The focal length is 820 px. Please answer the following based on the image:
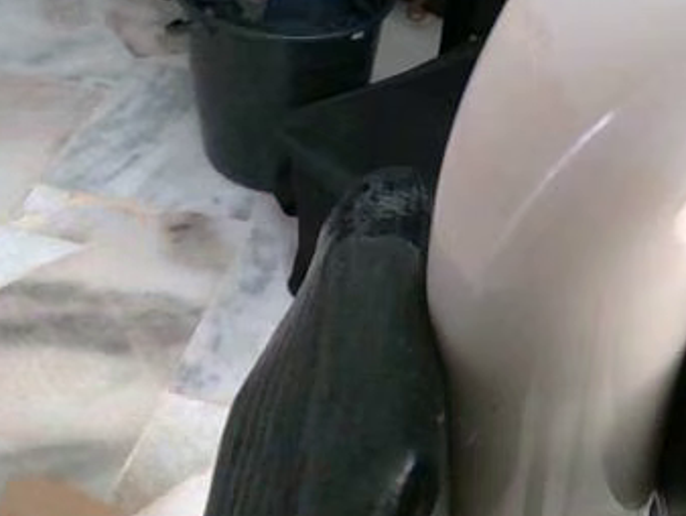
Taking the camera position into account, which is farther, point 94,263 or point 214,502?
point 94,263

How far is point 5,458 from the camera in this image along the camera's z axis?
0.835m

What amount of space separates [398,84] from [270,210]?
274mm

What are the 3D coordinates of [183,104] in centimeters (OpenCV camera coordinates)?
(-22.9, -22.7, 121.9)

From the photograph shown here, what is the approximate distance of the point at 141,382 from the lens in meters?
0.890

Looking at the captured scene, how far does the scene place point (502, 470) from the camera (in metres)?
0.068

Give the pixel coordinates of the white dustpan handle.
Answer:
[630, 139]

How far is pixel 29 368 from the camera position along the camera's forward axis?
89.8cm

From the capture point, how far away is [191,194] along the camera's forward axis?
3.567 ft

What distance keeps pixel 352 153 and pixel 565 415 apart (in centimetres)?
74.8

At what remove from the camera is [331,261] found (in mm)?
72

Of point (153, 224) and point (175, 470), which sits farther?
point (153, 224)

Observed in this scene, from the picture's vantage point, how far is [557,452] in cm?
6.5

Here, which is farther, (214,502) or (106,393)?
(106,393)

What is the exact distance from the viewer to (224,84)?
3.242 ft

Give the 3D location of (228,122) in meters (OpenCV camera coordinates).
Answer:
(-0.140, -0.171, 1.034)

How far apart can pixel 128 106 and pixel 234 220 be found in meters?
0.282

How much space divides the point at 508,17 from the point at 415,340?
0.085 feet
